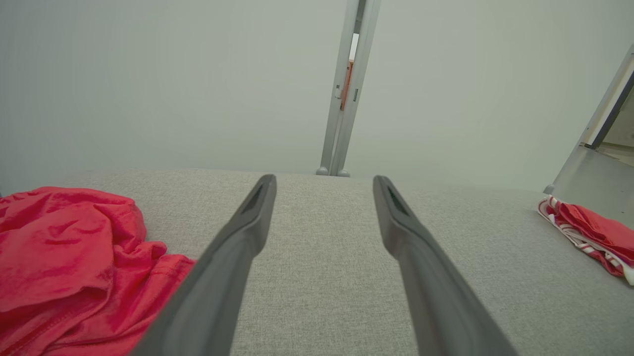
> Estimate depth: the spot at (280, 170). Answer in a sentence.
The scene depth at the spot at (280, 170) is 0.79 m.
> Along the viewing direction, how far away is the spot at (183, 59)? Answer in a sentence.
The spot at (183, 59) sits 0.61 m from the camera.
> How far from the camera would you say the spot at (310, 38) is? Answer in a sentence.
From the viewpoint of this photo, the spot at (310, 38) is 0.63 m away.
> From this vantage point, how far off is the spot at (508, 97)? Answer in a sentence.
Looking through the camera, the spot at (508, 97) is about 0.78 m away.
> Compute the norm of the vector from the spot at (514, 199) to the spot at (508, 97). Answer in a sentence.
A string stretched from the spot at (514, 199) to the spot at (508, 97) would measure 0.45 m.
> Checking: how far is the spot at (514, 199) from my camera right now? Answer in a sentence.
The spot at (514, 199) is at a depth of 0.51 m.
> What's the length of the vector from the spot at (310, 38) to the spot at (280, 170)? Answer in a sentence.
Measured in 3D, the distance from the spot at (310, 38) to the spot at (280, 170) is 0.40 m.
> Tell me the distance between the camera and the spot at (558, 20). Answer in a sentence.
Along the camera's viewing axis, the spot at (558, 20) is 0.68 m out.
